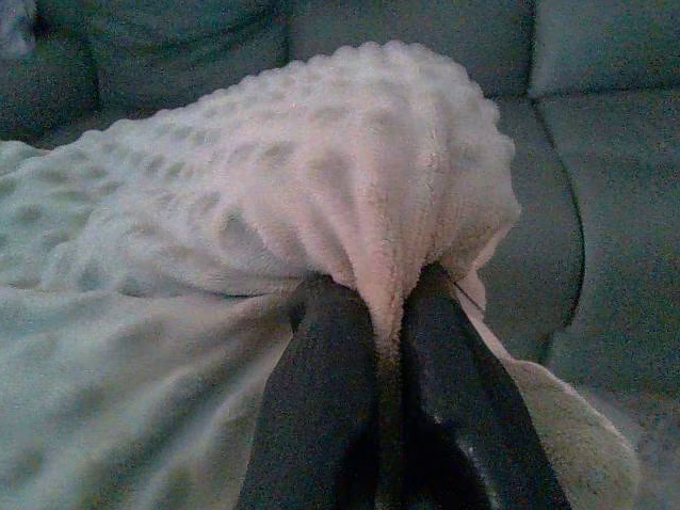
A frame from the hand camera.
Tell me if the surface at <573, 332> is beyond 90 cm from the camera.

no

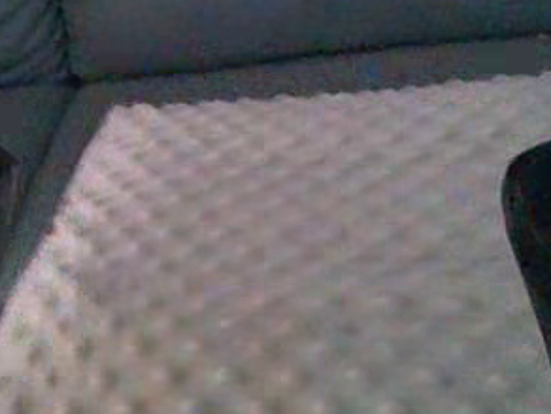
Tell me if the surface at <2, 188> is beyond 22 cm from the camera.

no

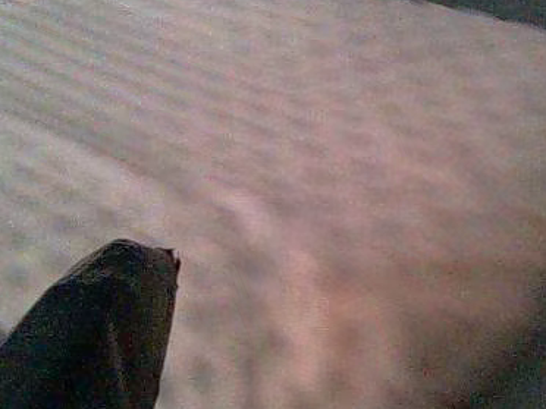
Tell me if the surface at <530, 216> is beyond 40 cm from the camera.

no

